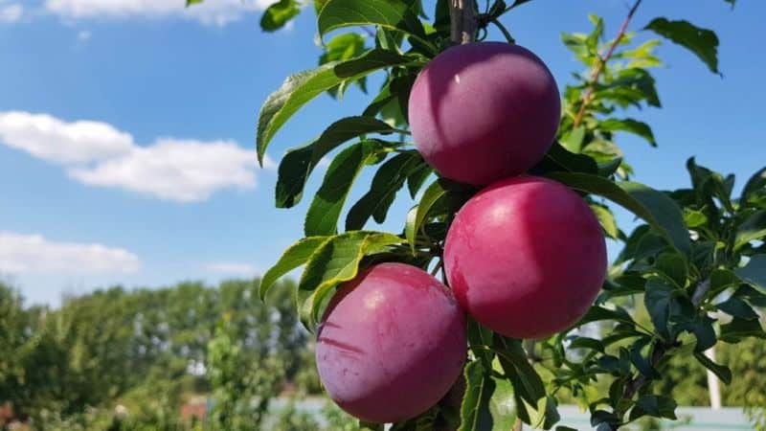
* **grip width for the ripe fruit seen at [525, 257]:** 0.049m
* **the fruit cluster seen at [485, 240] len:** 0.122m
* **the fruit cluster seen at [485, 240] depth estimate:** 0.323m
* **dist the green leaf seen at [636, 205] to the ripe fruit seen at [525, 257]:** 0.047m
